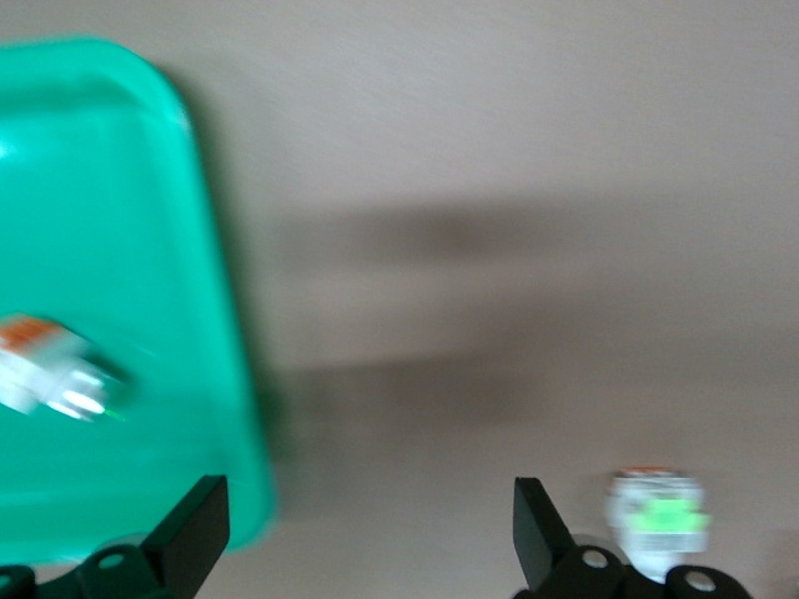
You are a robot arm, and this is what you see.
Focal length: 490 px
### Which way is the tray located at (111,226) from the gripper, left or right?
left

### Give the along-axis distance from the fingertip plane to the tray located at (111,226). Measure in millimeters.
96

